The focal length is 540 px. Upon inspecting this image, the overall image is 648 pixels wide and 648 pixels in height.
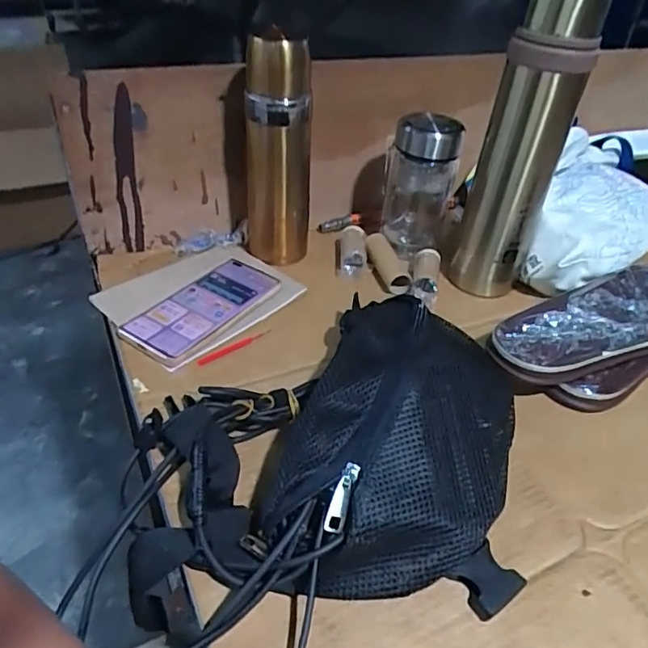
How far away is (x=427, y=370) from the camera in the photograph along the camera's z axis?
38.9cm

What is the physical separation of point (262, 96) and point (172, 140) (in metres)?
0.122

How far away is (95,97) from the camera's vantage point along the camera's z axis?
0.517 m

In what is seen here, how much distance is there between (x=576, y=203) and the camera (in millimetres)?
620

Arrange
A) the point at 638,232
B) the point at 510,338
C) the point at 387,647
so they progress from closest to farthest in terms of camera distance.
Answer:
the point at 387,647 < the point at 510,338 < the point at 638,232

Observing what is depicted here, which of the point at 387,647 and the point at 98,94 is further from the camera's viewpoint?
the point at 98,94

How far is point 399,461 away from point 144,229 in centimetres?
42.0

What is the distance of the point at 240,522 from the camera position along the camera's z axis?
1.203 ft

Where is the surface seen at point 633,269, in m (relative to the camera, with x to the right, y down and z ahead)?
(0.352, -0.062, 0.614)

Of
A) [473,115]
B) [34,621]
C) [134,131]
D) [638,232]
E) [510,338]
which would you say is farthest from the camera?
[473,115]

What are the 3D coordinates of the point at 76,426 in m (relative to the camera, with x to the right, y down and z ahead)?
(-0.652, 0.269, 1.421)

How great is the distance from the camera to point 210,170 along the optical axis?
614 mm

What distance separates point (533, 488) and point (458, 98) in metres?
0.516

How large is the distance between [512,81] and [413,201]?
0.230m

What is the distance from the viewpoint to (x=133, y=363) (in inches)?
19.03

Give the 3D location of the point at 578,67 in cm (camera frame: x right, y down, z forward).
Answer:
(22.5, -22.8, 47.9)

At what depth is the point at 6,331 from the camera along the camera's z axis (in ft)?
5.433

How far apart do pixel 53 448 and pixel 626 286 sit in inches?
52.08

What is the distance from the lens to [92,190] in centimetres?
57.0

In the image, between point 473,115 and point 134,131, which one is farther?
point 473,115

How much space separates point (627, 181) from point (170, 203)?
1.827 feet

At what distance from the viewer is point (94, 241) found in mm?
598

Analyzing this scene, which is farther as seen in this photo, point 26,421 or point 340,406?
point 26,421
